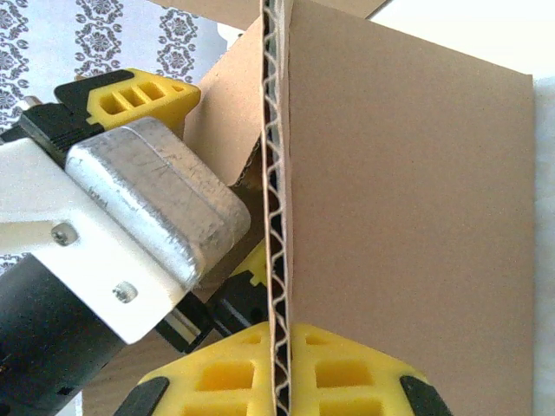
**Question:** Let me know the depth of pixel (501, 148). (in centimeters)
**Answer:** Around 18.1 cm.

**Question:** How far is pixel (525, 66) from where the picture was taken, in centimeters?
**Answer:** Around 20.6 cm.

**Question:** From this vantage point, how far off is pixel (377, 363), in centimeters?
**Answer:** Around 6.8 cm.

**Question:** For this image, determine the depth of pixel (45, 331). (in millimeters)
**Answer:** Around 122 mm.

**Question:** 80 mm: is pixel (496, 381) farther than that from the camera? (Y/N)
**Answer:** Y.

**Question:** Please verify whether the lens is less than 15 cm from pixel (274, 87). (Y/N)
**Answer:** Y.

